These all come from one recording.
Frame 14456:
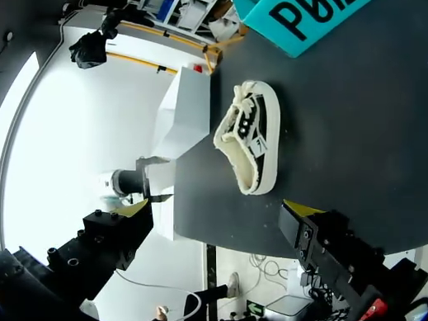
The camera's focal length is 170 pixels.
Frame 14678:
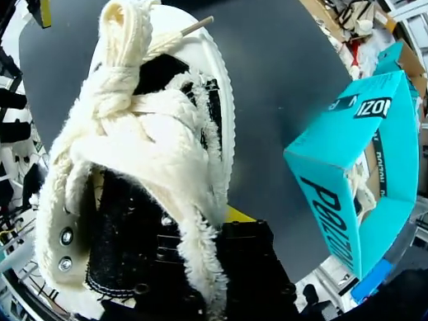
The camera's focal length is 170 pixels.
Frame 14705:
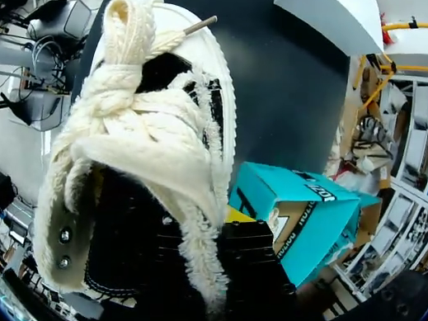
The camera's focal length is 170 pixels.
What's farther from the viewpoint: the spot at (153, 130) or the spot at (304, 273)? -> spot at (304, 273)
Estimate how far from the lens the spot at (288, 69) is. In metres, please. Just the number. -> 0.33
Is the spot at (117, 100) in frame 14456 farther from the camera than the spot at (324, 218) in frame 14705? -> Yes
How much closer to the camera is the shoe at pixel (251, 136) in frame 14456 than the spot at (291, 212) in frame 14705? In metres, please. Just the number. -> 0.15
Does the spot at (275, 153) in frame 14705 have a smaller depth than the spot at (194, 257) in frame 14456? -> Yes
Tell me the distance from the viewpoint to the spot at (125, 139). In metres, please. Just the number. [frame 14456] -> 1.62
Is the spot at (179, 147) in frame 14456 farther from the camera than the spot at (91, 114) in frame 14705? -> Yes
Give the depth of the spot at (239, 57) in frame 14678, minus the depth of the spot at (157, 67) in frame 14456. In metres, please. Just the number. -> -1.18
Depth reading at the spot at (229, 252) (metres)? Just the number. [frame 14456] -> 1.57
